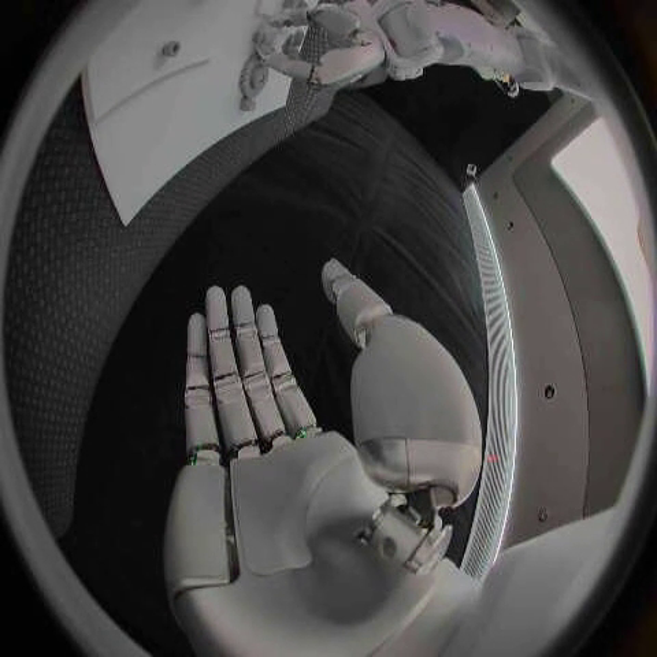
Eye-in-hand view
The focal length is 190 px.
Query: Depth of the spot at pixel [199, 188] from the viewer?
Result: 231 millimetres
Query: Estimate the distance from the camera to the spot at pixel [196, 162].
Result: 191 millimetres
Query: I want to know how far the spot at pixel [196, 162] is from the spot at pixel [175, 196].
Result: 51 millimetres
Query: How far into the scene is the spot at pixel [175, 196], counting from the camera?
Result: 190 millimetres
